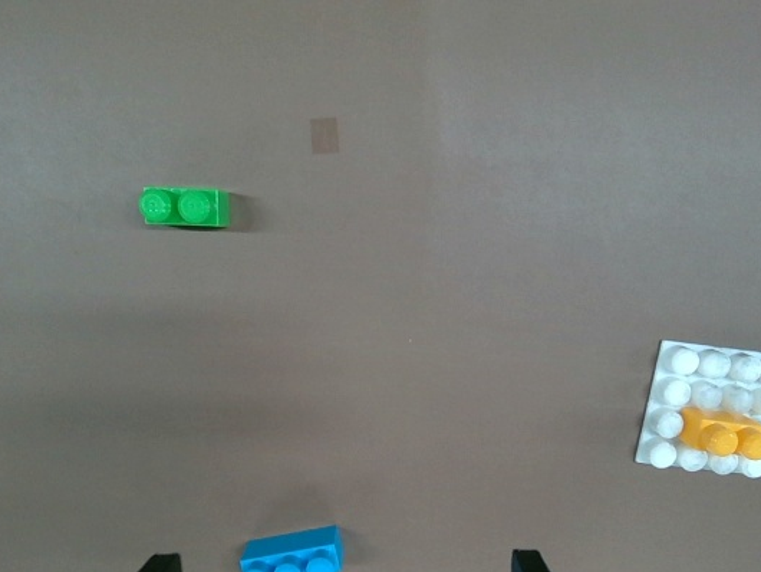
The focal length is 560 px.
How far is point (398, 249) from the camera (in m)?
0.514
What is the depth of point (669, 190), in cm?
50.9
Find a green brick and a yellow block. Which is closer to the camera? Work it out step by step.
Green brick: at (184, 207), depth ≈ 45.1 cm
Yellow block: at (714, 431), depth ≈ 51.3 cm
Depths: 45.1 < 51.3
Closer: green brick
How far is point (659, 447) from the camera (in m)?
0.555
